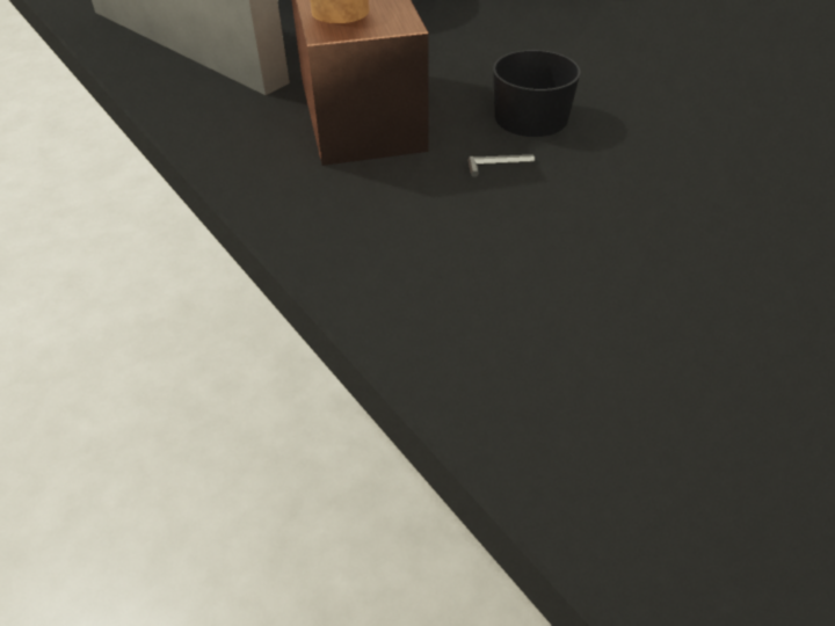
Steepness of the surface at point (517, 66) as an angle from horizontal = 85°
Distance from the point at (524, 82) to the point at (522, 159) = 8 cm
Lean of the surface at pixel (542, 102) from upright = 5°
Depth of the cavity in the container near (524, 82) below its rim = 3 cm
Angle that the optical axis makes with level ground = 45°
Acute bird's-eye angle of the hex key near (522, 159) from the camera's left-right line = 4°
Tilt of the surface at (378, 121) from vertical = 0°
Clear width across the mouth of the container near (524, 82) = 5 cm
